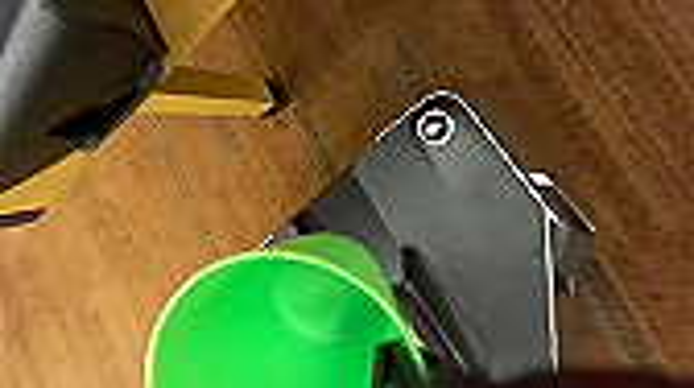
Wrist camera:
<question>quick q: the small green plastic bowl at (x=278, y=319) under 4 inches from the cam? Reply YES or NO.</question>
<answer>NO</answer>
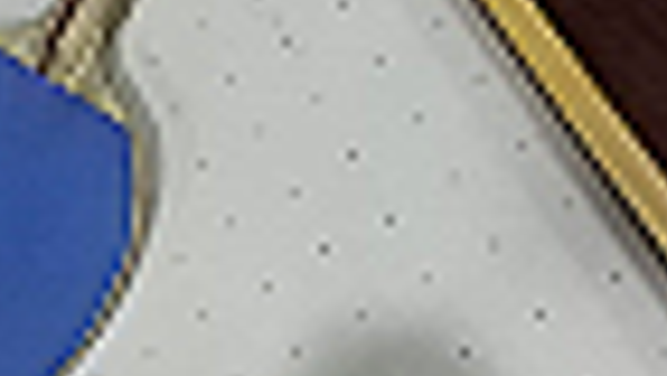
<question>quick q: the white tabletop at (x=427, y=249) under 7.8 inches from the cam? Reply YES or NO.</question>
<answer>NO</answer>
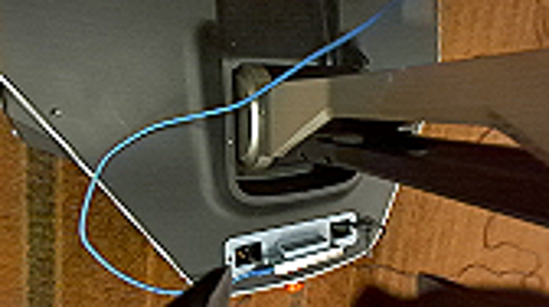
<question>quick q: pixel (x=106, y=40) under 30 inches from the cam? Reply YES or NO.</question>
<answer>YES</answer>
